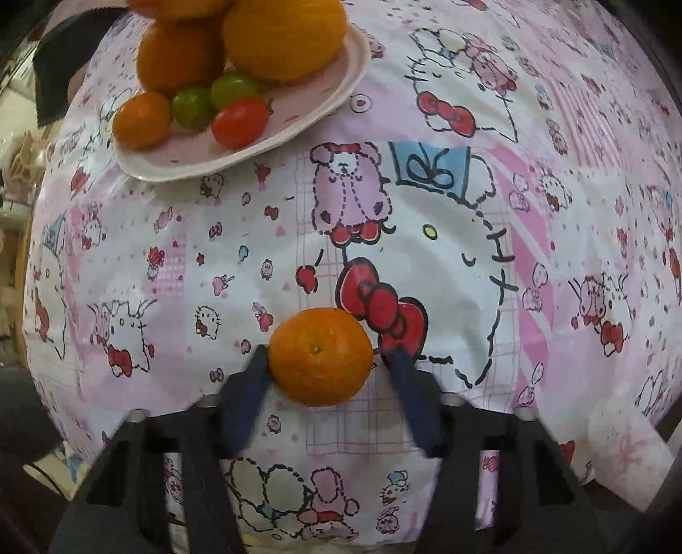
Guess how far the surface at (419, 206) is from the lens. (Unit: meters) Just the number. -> 0.128
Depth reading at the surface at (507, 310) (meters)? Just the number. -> 0.115
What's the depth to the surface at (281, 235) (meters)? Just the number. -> 0.135
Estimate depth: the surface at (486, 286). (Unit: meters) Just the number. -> 0.119
